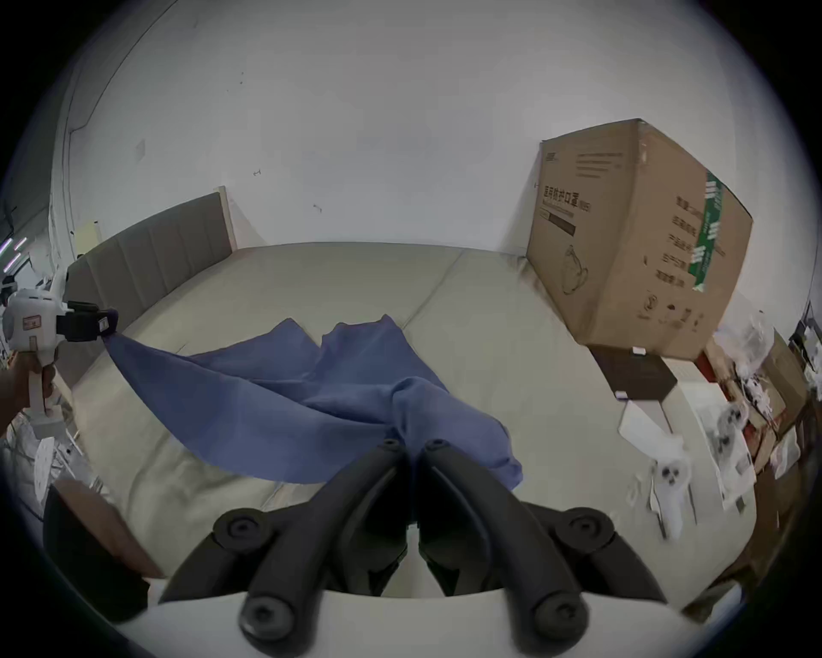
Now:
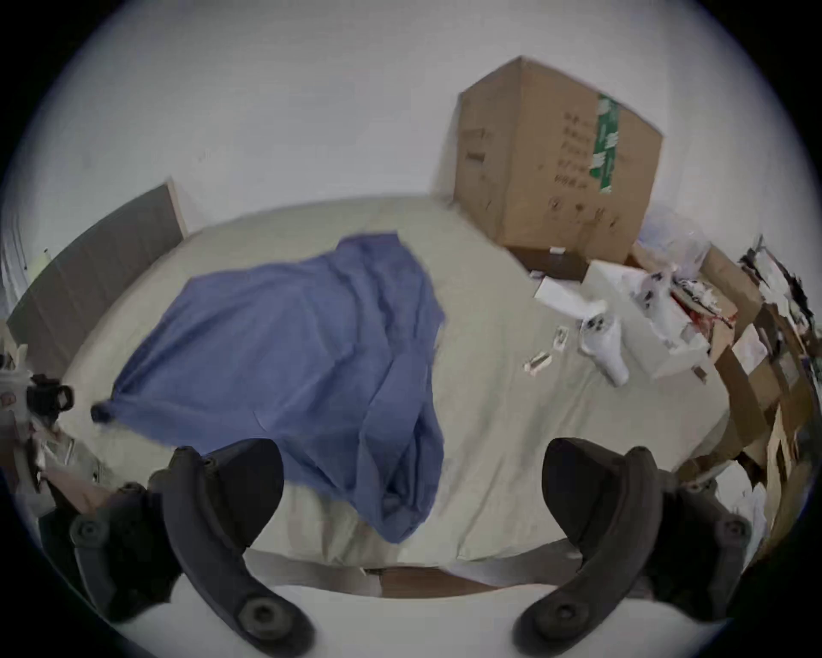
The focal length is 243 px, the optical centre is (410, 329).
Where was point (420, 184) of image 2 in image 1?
[489, 239]
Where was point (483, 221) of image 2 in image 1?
[564, 305]
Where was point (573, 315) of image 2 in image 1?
[649, 454]
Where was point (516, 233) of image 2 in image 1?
[604, 332]
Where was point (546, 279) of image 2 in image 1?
[630, 403]
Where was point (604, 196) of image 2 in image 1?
[695, 294]
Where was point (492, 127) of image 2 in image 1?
[590, 195]
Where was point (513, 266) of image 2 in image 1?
[598, 380]
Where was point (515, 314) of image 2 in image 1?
[597, 460]
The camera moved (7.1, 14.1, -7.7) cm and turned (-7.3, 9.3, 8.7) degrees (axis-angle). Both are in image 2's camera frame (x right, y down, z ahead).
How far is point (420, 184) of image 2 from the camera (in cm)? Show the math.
In image 1: (489, 239)
Lens distortion: too large to triangulate
Depth: about 100.1 cm
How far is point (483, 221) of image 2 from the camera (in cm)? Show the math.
In image 1: (564, 305)
Lens distortion: too large to triangulate
Depth: about 67.7 cm
